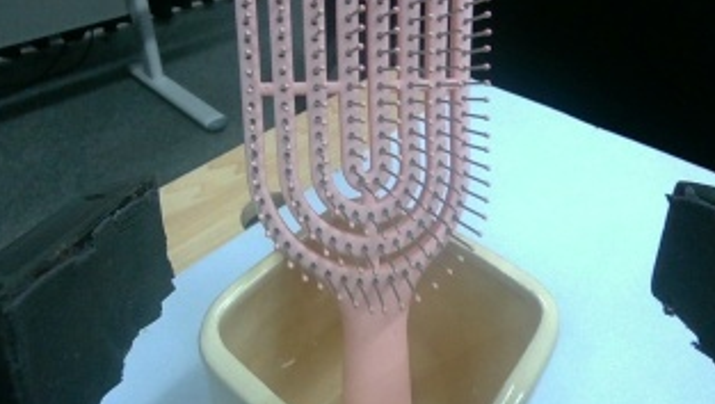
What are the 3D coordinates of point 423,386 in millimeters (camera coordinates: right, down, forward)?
(29, 80, 219)

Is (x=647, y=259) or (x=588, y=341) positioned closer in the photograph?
(x=588, y=341)

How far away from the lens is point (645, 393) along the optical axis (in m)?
0.247

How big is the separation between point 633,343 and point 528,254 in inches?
2.96

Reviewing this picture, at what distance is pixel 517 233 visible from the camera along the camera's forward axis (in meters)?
0.327

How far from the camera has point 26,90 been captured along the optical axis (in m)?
1.622

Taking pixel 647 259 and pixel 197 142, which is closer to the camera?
pixel 647 259

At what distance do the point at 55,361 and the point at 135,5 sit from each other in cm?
164.9

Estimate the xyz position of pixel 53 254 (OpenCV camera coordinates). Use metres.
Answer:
(-0.039, 0.007, 0.065)

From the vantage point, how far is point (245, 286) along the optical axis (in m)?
0.146

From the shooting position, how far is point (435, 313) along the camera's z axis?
0.629 feet

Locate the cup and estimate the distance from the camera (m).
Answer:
(474, 343), 0.182 m

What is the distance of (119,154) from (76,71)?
0.548 meters

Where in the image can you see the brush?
[364, 99]

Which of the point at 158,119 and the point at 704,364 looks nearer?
the point at 704,364

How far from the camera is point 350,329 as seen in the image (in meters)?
0.152

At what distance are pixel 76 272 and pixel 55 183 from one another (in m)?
1.444

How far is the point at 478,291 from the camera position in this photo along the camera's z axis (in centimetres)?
16.6

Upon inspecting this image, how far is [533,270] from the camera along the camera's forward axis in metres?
0.303
